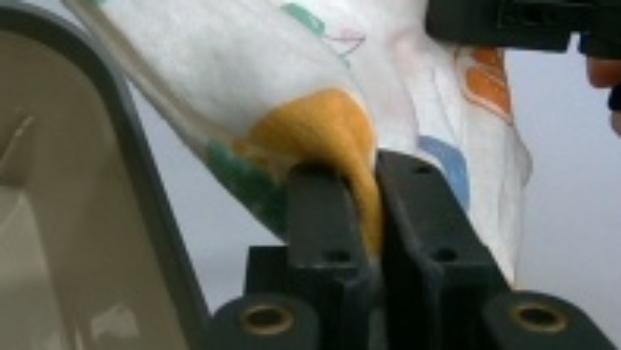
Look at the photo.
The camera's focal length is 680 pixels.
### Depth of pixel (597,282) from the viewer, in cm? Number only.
51.0

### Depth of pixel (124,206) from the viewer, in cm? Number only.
23.0

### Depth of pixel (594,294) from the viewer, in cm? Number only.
49.8

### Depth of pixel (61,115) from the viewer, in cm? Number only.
25.1

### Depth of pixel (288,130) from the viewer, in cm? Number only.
10.2

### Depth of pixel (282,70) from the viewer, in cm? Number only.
10.2

